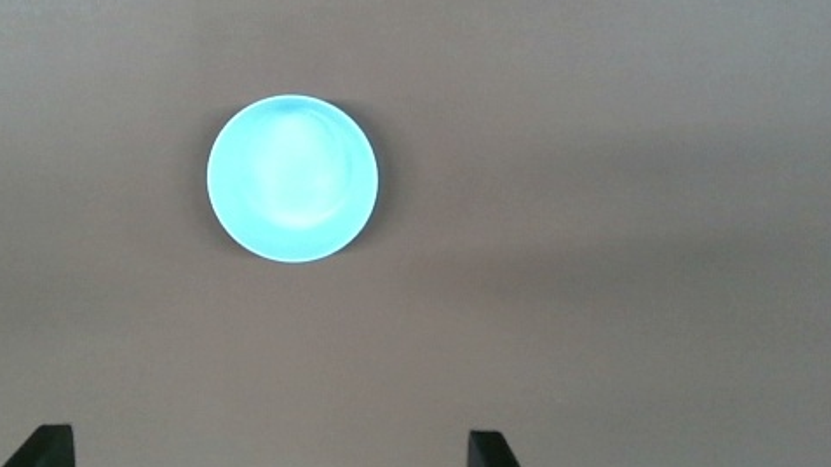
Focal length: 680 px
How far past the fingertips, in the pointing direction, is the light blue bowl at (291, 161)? The light blue bowl at (291, 161) is 35.6 centimeters ahead.
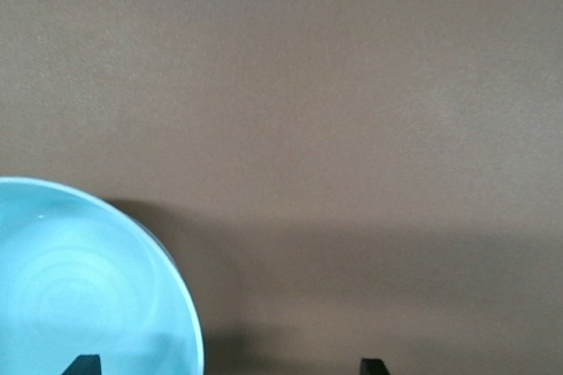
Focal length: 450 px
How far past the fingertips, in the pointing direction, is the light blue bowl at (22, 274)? The light blue bowl at (22, 274) is 2.4 centimeters ahead.
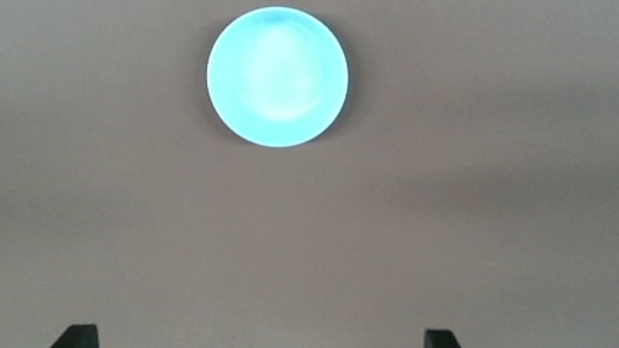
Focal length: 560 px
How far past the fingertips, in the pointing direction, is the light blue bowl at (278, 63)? The light blue bowl at (278, 63) is 36.1 centimeters ahead.
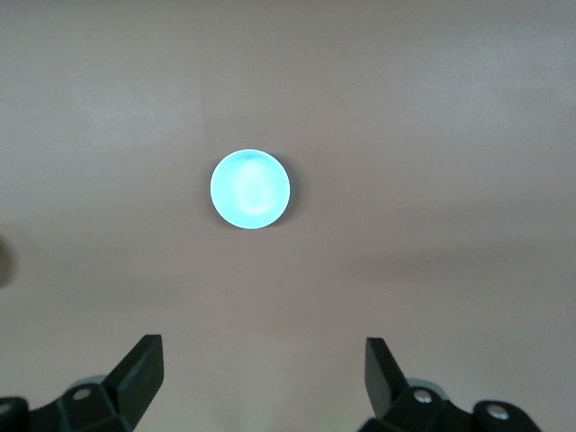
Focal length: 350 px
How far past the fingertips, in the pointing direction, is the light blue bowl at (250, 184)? The light blue bowl at (250, 184) is 41.1 centimeters ahead.
